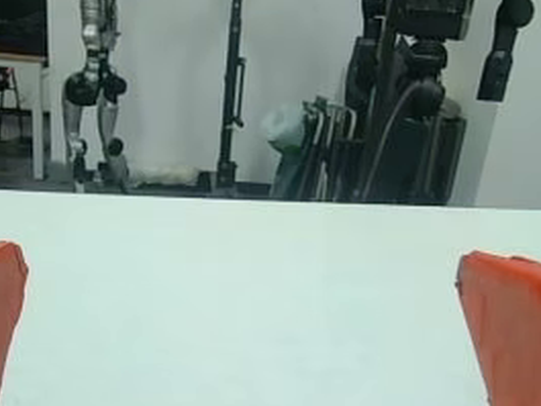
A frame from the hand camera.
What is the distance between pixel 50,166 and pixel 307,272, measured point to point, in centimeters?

381cm

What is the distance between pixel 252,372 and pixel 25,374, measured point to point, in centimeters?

11cm

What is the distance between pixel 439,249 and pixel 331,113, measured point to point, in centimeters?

321cm

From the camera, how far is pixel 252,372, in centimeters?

32cm

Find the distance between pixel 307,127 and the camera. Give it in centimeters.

381cm

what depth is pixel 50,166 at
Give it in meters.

4.01m

